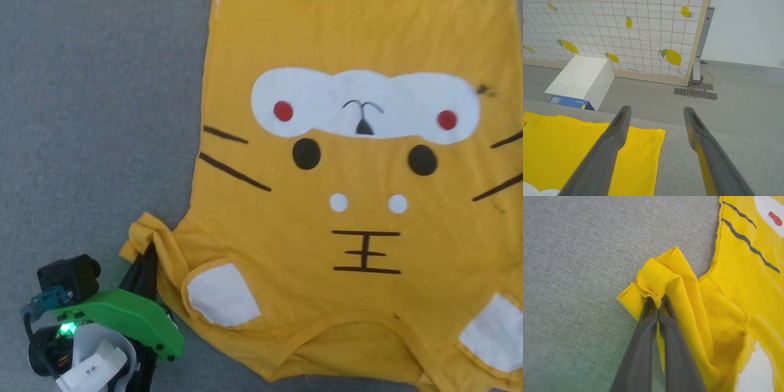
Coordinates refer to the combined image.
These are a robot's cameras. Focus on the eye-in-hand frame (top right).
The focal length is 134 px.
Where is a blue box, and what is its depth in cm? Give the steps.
Position in the image: (568, 102)
Opposite edges: (551, 98), (592, 106)
Apparent size = √((592 − 551)² + (106 − 98)²) = 42 px
Real size ≈ 19.0 cm
Distance = focal length × real size ÷ apparent size = 134 × 19.0 ÷ 42 = 60.6 cm
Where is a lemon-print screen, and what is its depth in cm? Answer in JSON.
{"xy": [614, 35], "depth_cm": 63.3}
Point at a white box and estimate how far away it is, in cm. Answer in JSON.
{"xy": [582, 77], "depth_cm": 68.7}
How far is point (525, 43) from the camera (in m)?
0.797
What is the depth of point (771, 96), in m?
0.763
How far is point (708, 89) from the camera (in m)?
0.798
